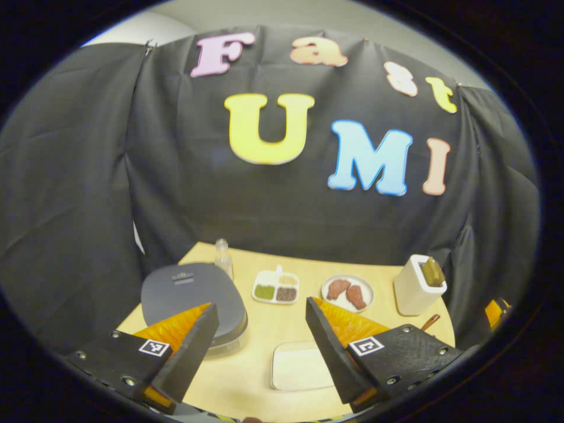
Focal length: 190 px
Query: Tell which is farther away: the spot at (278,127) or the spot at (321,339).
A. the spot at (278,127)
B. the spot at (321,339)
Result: A
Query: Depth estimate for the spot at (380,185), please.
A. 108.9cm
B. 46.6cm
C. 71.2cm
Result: C
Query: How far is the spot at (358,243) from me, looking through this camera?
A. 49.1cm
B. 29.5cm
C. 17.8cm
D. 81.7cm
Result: D
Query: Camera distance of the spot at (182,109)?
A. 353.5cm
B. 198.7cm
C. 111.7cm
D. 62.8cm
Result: D
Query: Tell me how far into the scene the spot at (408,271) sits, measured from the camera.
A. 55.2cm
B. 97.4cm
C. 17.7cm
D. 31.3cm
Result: A
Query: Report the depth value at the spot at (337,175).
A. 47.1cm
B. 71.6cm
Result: B
